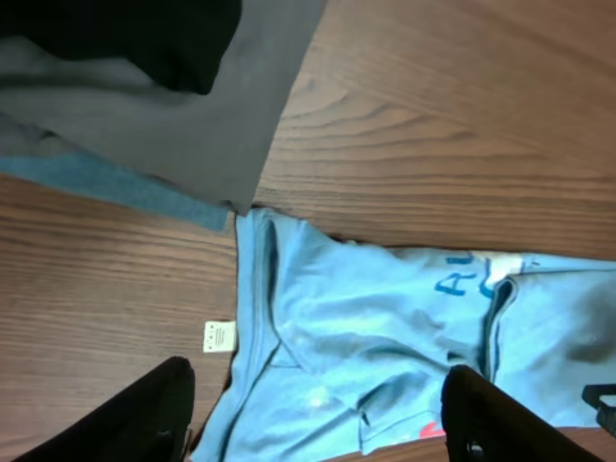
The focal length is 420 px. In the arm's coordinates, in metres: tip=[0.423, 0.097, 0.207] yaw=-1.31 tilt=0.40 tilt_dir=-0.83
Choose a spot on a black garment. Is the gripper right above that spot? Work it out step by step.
Black garment: pixel (170, 34)
Where the gripper would land: (216, 207)
Offset right in the picture ≈ -0.022 m
Offset up in the picture ≈ 0.089 m
Picture right, in the arm's axes = (cos(yaw), sin(yaw)) = (cos(-1.31), sin(-1.31)) = (0.258, -0.966)
Picture up, in the arm's axes = (-sin(yaw), cos(yaw)) = (0.966, 0.258)
Move = offset right · picture right + offset up · picture up = -0.022 · (0.258, -0.966) + 0.089 · (0.966, 0.258) = (0.080, 0.044) m
Target = tip + move = (0.423, 0.097) + (0.080, 0.044) = (0.503, 0.141) m
Length of the move = √(0.080² + 0.044²) = 0.091 m
Lined up (within 0.02 m)? 0.091 ≥ 0.02, so no
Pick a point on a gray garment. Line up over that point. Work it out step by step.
Gray garment: pixel (193, 139)
Where the gripper would land: (216, 207)
Offset right in the picture ≈ -0.014 m
Offset up in the picture ≈ 0.046 m
Picture right, in the arm's axes = (cos(yaw), sin(yaw)) = (cos(-1.31), sin(-1.31)) = (0.258, -0.966)
Picture up, in the arm's axes = (-sin(yaw), cos(yaw)) = (0.966, 0.258)
Move = offset right · picture right + offset up · picture up = -0.014 · (0.258, -0.966) + 0.046 · (0.966, 0.258) = (0.041, 0.025) m
Target = tip + move = (0.423, 0.097) + (0.041, 0.025) = (0.464, 0.122) m
Length of the move = √(0.041² + 0.025²) = 0.048 m
Lined up already (within 0.02 m)? 0.048 ≥ 0.02, so no
